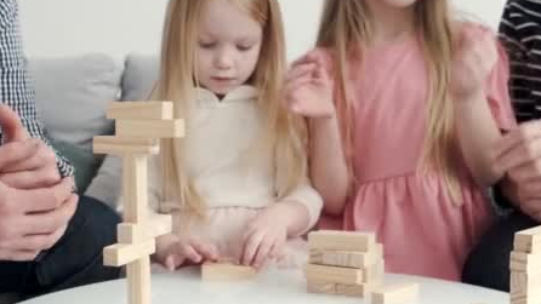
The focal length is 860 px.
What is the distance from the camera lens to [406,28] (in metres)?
1.49

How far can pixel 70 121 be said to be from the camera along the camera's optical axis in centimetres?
209

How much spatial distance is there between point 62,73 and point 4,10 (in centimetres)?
71

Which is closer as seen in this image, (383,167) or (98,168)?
(383,167)

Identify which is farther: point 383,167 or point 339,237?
point 383,167

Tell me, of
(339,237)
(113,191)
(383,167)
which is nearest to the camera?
(339,237)

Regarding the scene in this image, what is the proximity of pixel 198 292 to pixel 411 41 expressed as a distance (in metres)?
0.64

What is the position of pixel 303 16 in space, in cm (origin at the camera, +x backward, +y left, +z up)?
(-242, -9, 38)

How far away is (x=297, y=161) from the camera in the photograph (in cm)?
145

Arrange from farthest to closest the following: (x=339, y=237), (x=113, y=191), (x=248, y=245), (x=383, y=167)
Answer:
(x=113, y=191) → (x=383, y=167) → (x=248, y=245) → (x=339, y=237)

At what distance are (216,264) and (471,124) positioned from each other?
0.49 metres

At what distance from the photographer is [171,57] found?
56.1 inches

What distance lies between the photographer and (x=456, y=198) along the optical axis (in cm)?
140

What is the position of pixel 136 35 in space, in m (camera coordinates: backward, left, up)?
(-2.56, 0.40, 0.35)

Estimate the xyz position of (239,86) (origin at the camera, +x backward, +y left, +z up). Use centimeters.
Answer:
(-147, 5, 11)

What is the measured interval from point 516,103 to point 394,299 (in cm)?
62

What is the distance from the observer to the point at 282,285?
3.56 feet

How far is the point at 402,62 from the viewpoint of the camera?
1463mm

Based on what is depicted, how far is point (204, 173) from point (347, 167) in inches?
9.5

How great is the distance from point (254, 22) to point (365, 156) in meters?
0.29

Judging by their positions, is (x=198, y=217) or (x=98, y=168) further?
(x=98, y=168)

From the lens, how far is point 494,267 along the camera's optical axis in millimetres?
1265

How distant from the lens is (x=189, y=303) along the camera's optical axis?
1004 millimetres
